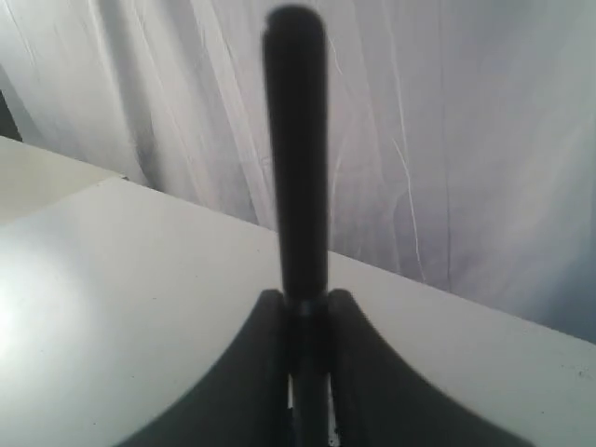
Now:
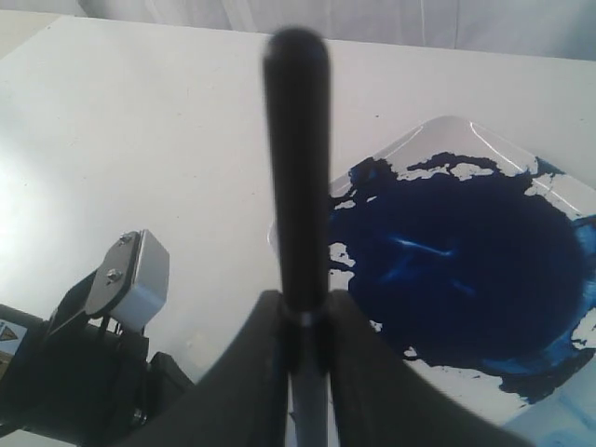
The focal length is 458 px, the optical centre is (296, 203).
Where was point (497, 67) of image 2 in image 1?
[463, 311]
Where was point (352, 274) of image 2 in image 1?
out of view
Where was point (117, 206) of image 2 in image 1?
[47, 389]
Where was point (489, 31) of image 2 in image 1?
[471, 263]
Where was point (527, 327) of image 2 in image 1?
out of view
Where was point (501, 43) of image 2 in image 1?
[484, 278]
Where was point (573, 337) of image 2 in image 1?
out of view
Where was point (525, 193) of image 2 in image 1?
out of view
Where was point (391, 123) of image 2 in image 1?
hidden
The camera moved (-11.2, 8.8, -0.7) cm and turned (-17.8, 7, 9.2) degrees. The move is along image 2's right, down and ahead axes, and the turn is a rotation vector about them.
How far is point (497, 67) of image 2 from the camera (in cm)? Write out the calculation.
In image 1: (463, 311)
Lens distortion: small
Without the rotation = (463, 311) rotated by (17.8, -7, -9.2) degrees = (403, 144)
Parallax in x = 403 - 497 = -94 px
Pixels from centre = 403 - 296 = 107 px
Depth = (focal length * move right - pixels from centre * move ahead) / parallax = (458 * (-11.2) - 107 * (-0.7)) / (-94) = (-5129.6 - (-74.9)) / (-94) = -5054.7 / (-94) = 53.8 cm
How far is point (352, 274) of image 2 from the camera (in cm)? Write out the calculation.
In image 1: out of view, so can't triangulate
Estimated depth: about 39.1 cm
